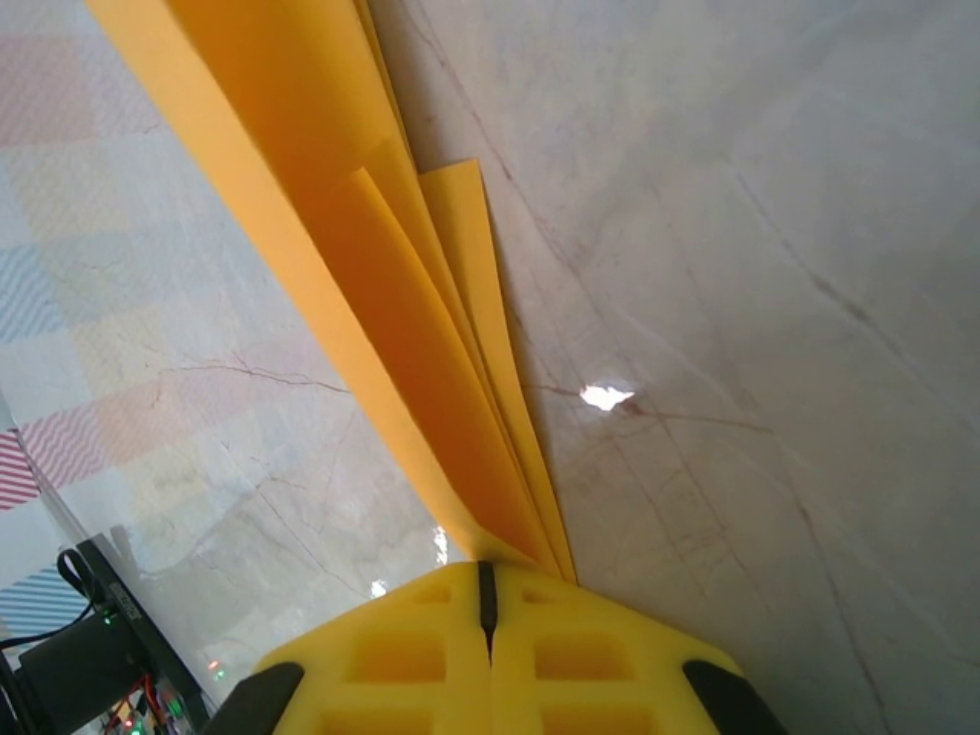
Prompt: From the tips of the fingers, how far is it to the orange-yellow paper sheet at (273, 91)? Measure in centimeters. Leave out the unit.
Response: 7.6

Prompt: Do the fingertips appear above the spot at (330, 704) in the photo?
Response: yes

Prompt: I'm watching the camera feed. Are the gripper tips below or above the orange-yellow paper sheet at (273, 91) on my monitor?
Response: below

